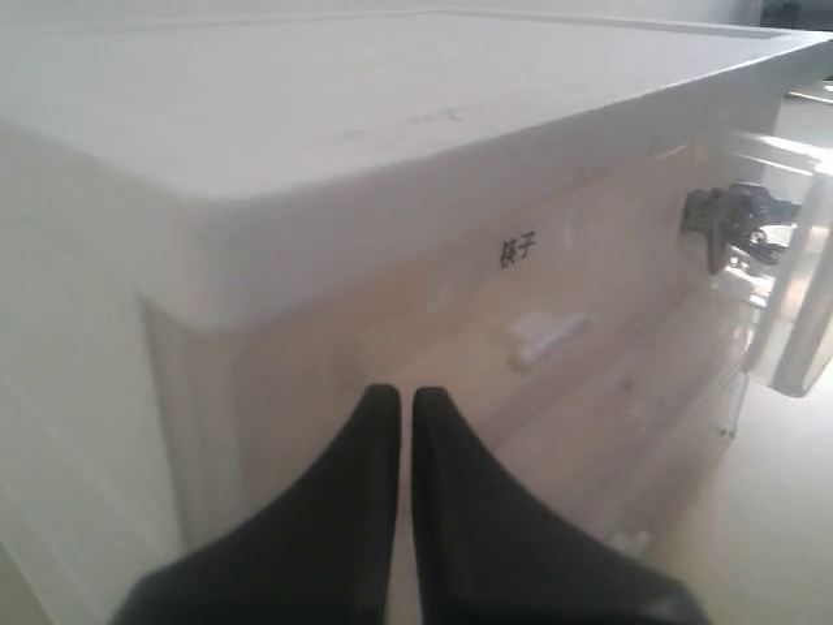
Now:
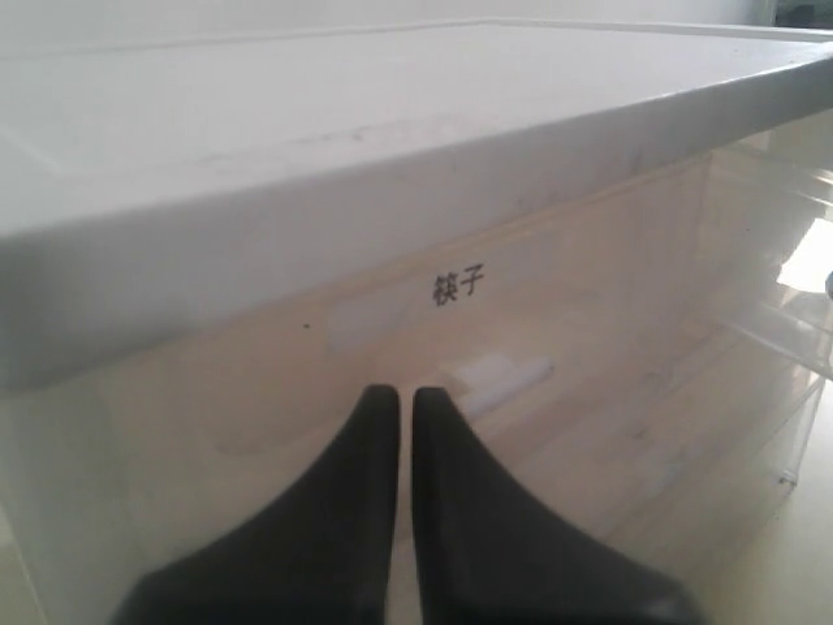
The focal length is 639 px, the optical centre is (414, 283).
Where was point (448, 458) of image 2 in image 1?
on the gripper
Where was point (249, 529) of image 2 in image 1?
on the gripper
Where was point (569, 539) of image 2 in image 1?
on the gripper
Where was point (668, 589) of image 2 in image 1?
on the gripper
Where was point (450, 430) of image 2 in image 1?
on the gripper
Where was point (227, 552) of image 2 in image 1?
on the gripper
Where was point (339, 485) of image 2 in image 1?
on the gripper
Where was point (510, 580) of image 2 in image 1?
on the gripper
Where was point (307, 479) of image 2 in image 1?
on the gripper
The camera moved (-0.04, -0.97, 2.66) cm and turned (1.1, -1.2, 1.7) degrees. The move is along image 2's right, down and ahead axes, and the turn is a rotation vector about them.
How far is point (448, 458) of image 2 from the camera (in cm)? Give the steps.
Match in image 1: it moves with the camera, so can't triangulate
Depth ≈ 8.7 cm
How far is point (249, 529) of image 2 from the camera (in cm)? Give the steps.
Match in image 1: it moves with the camera, so can't triangulate
Depth ≈ 6.8 cm
